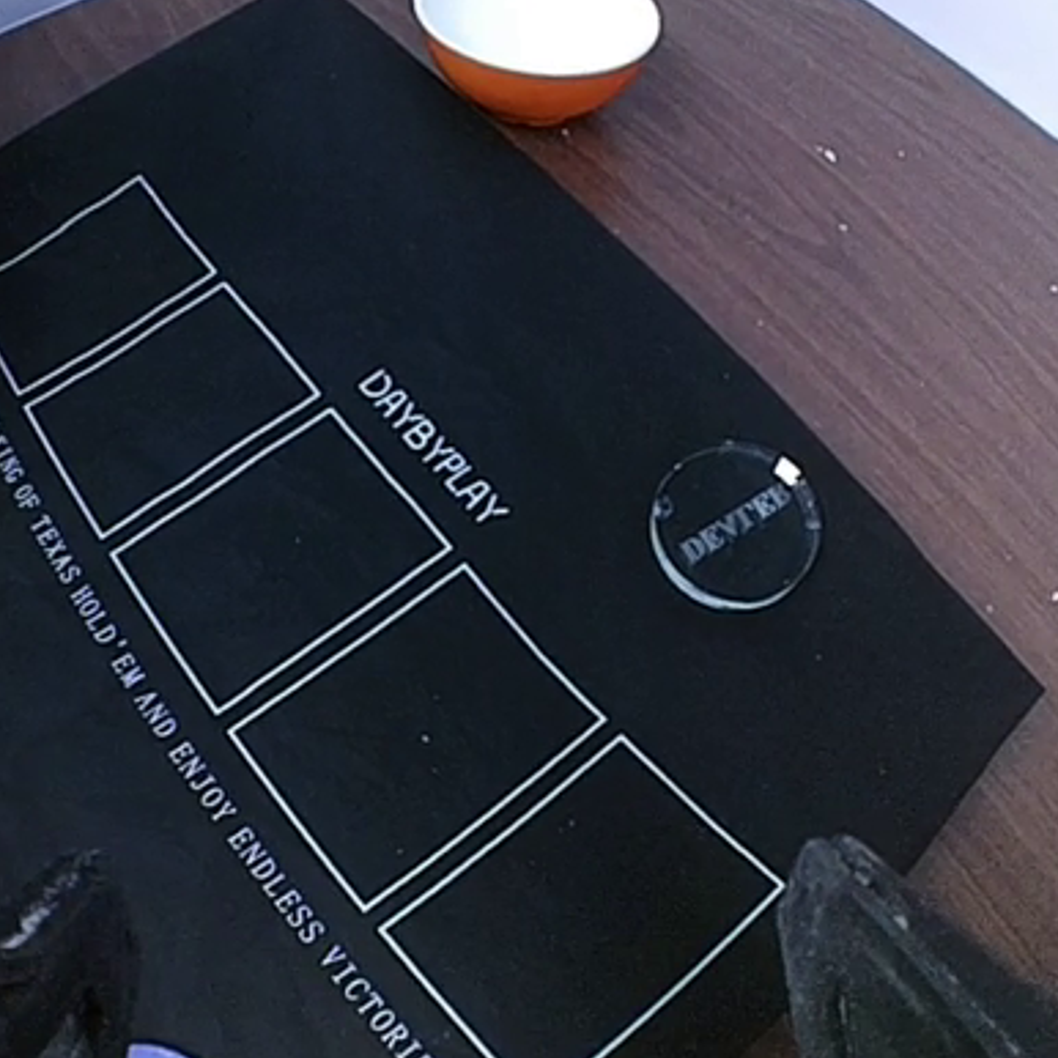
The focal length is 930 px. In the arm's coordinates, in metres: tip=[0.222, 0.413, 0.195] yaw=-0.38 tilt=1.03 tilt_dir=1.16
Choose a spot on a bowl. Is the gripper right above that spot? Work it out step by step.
Bowl: at (538, 31)
Where the gripper would land: (435, 957)
Offset right in the image ≈ 0.056 m
Offset up in the image ≈ 0.418 m
Image right, in the arm's axes = (cos(yaw), sin(yaw)) = (cos(-0.38), sin(-0.38)) = (0.929, -0.371)
Image up, in the arm's axes = (-sin(yaw), cos(yaw)) = (0.371, 0.929)
Move = offset right × image right + offset up × image up = 0.056 × (0.929, -0.371) + 0.418 × (0.371, 0.929) = (0.207, 0.368) m
Goal = tip + move = (0.222, 0.413) + (0.207, 0.368) = (0.429, 0.781) m
Length of the move = √(0.207² + 0.368²) = 0.422 m
Lined up (within 0.02 m)? 0.422 ≥ 0.02, so no
